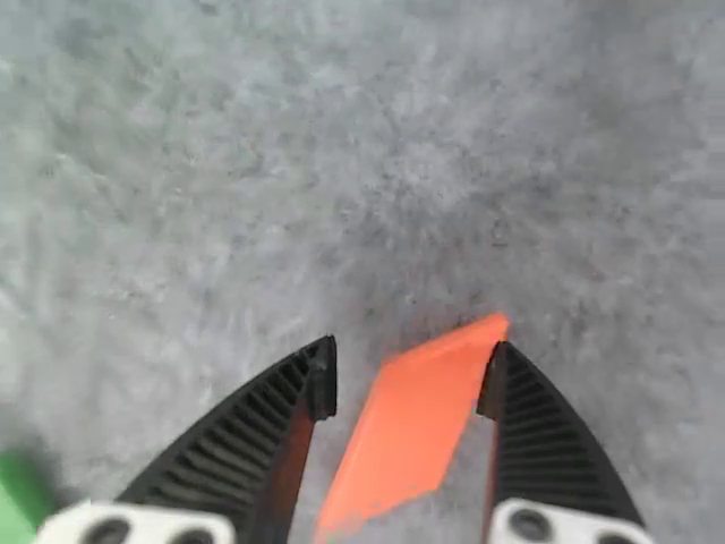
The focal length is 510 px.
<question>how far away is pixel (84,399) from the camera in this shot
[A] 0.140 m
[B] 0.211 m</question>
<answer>A</answer>
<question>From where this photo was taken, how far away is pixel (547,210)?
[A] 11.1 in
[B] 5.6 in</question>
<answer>B</answer>
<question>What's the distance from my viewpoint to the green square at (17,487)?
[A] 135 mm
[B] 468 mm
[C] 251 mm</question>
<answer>A</answer>
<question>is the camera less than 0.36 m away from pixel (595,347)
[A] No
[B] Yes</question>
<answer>B</answer>
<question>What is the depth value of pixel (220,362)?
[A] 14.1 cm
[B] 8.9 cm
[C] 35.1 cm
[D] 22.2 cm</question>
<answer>A</answer>
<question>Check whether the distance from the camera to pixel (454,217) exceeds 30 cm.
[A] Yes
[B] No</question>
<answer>B</answer>
